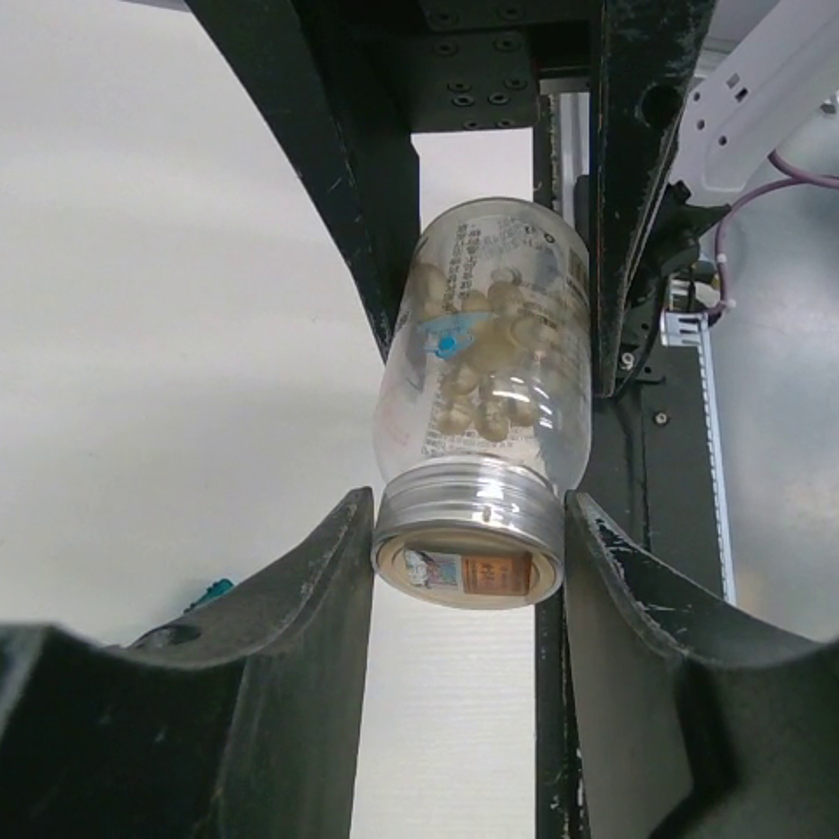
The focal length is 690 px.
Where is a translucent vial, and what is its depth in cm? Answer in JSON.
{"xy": [483, 409], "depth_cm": 14.2}
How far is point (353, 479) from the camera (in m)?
0.497
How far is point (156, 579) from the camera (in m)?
0.448
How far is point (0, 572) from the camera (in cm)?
43.1
